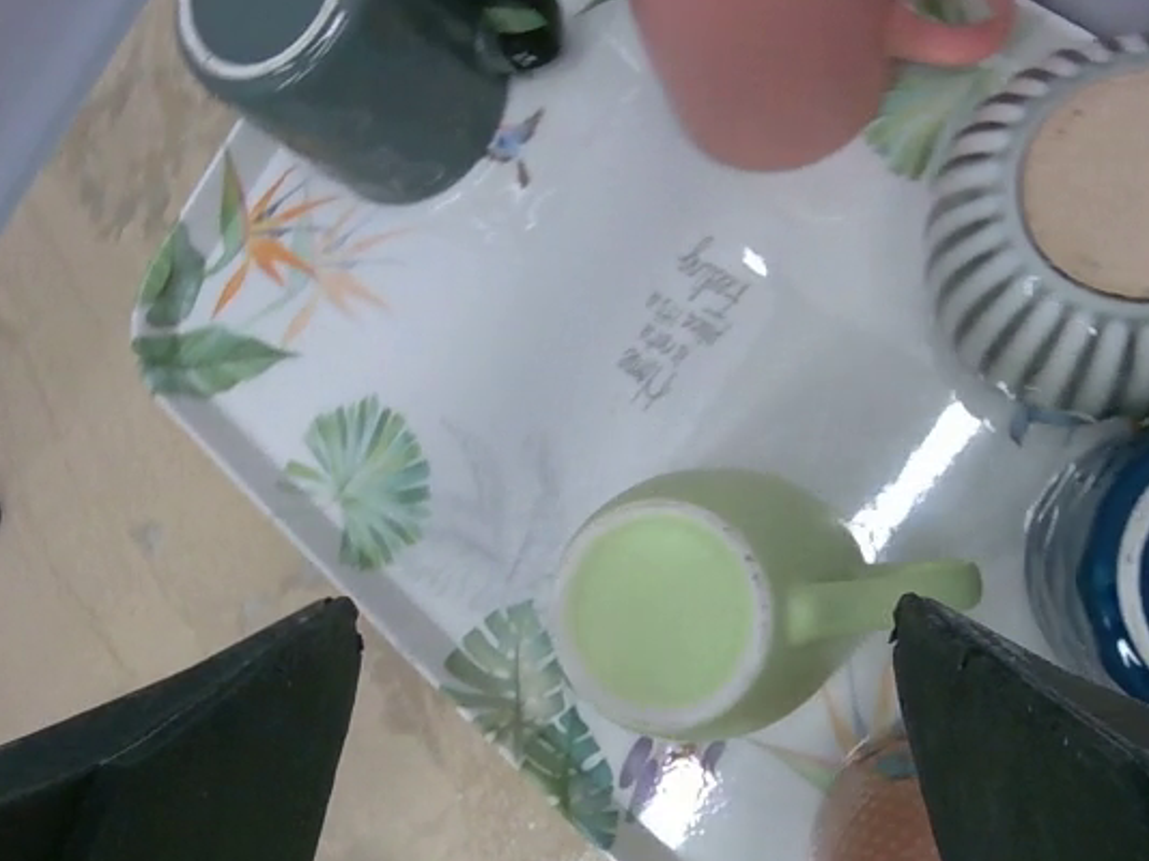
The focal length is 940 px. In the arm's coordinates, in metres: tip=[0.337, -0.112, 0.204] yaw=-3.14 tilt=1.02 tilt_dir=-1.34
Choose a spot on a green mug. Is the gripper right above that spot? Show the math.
Green mug: at (721, 595)
Going straight down, the gripper lands at: (733, 669)
Gap right in the image ~ -0.002 m
Gap up in the image ~ 0.017 m
Image right, in the arm's axes = (cos(yaw), sin(yaw)) = (cos(-3.14), sin(-3.14)) = (-1.000, -0.002)
Image up, in the arm's axes = (-sin(yaw), cos(yaw)) = (0.002, -1.000)
Move = gap right * image right + gap up * image up = -0.002 * (-1.000, -0.002) + 0.017 * (0.002, -1.000) = (0.002, -0.017) m
Target = tip + move = (0.337, -0.112) + (0.002, -0.017) = (0.339, -0.129) m
Distance to move = sqrt(0.002**2 + (-0.017)**2) = 0.017 m
Lined up (within 0.02 m)? 0.017 < 0.02, so yes
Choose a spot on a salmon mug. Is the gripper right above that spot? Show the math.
Salmon mug: at (773, 46)
Going straight down, the gripper lands at: (733, 669)
Gap right in the image ~ 0.010 m
Gap up in the image ~ 0.173 m
Image right, in the arm's axes = (cos(yaw), sin(yaw)) = (cos(-3.14), sin(-3.14)) = (-1.000, -0.002)
Image up, in the arm's axes = (-sin(yaw), cos(yaw)) = (0.002, -1.000)
Move = gap right * image right + gap up * image up = 0.010 * (-1.000, -0.002) + 0.173 * (0.002, -1.000) = (-0.010, -0.173) m
Target = tip + move = (0.337, -0.112) + (-0.010, -0.173) = (0.327, -0.285) m
Distance to move = sqrt((-0.010)**2 + (-0.173)**2) = 0.173 m
Lined up (within 0.02 m)? 0.173 >= 0.02, so no
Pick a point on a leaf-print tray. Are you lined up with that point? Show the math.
Leaf-print tray: at (437, 364)
Going straight down, the gripper lands at: (733, 669)
Gap right in the image ~ -0.139 m
Gap up in the image ~ 0.118 m
Image right, in the arm's axes = (cos(yaw), sin(yaw)) = (cos(-3.14), sin(-3.14)) = (-1.000, -0.002)
Image up, in the arm's axes = (-sin(yaw), cos(yaw)) = (0.002, -1.000)
Move = gap right * image right + gap up * image up = -0.139 * (-1.000, -0.002) + 0.118 * (0.002, -1.000) = (0.139, -0.118) m
Target = tip + move = (0.337, -0.112) + (0.139, -0.118) = (0.476, -0.230) m
Distance to move = sqrt(0.139**2 + (-0.118)**2) = 0.182 m
Lined up (within 0.02 m)? 0.182 >= 0.02, so no
